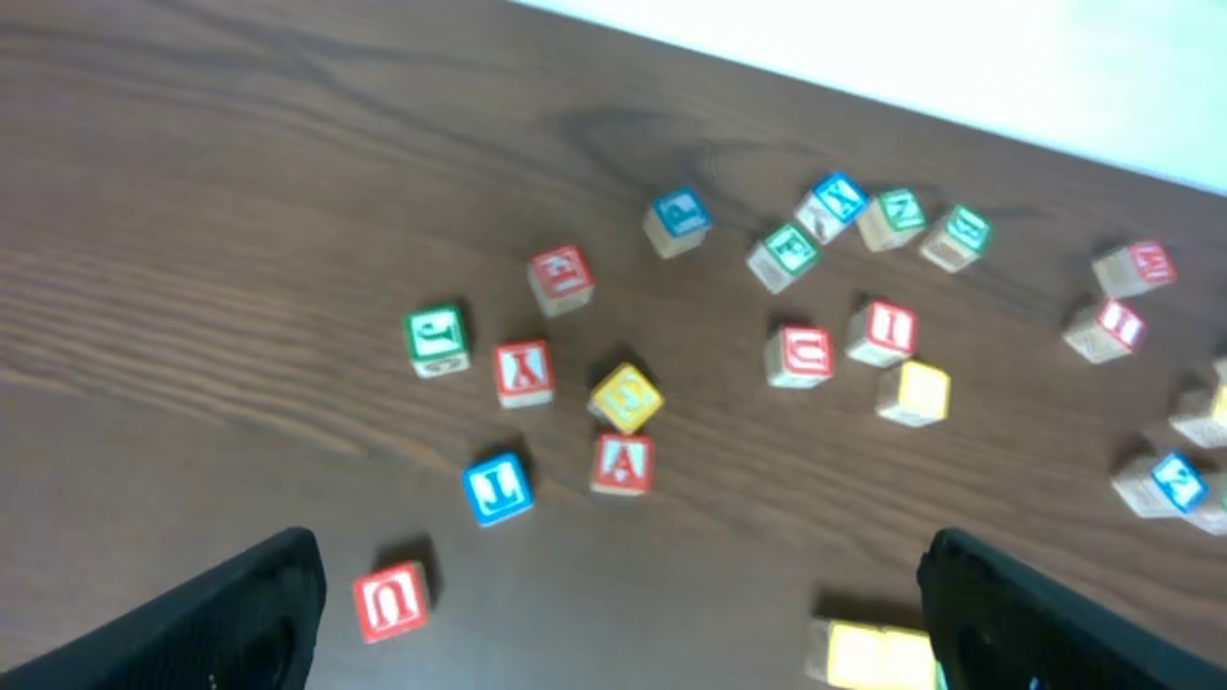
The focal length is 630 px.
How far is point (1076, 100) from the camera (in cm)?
46.2
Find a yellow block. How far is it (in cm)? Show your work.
Pixel: (627, 401)
Edges: (606, 378), (647, 419)
Size in pixels = √((647 - 606)² + (419 - 378)²) = 58 px
True size ≈ 3.3 cm
Distance from the camera = focal length × true size / size in pixels = 630 × 3.3 / 58 = 35.8 cm
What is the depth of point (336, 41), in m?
0.440
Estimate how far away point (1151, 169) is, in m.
0.511
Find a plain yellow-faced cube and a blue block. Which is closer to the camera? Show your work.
Plain yellow-faced cube: at (913, 393), depth ≈ 38.7 cm
Blue block: at (495, 482), depth ≈ 33.5 cm
Depths: 33.5 < 38.7
Closer: blue block
